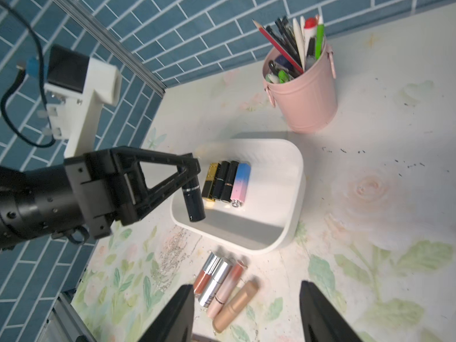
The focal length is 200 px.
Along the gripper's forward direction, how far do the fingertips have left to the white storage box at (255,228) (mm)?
210 mm
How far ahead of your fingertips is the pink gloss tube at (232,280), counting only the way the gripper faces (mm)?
152 mm
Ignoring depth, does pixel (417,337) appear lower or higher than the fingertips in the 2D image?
lower
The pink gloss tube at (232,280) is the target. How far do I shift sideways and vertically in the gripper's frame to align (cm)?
left by 1.7 cm; down by 18.8 cm
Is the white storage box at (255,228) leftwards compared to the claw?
no
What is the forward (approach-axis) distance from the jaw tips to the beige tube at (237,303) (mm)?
124 mm
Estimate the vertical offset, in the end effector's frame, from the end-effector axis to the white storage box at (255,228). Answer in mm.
down by 137 mm
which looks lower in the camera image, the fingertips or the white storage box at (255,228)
the fingertips
